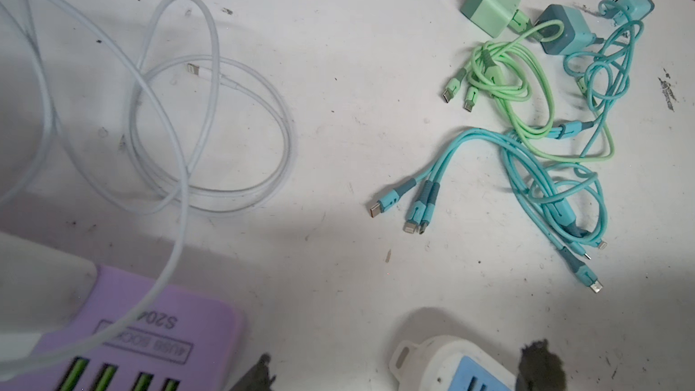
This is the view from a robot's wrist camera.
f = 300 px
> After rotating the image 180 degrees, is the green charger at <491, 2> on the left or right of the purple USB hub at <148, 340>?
Left
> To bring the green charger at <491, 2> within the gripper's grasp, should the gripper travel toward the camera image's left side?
No
